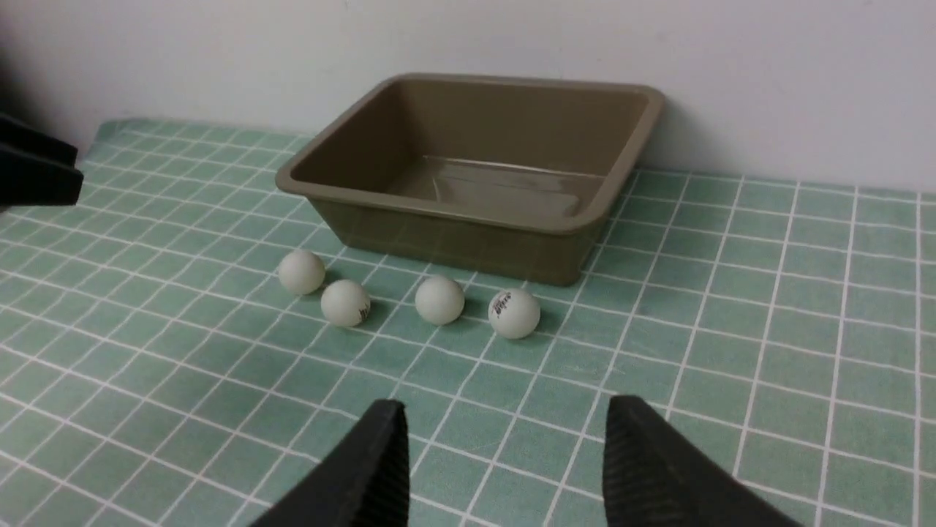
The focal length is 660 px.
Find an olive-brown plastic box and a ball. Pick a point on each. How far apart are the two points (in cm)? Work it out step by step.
Olive-brown plastic box: at (463, 174), depth ≈ 72.9 cm
Ball: at (512, 308), depth ≈ 50.4 cm
Gap in the image plane ≈ 14.3 cm
Depth gap = 72.9 - 50.4 = 22.5 cm
Total distance = √(gap in the image plane² + depth gap²) = √(14.3² + 22.5²) = 26.7 cm
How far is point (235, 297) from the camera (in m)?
0.640
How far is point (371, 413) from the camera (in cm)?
10.7
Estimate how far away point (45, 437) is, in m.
0.536
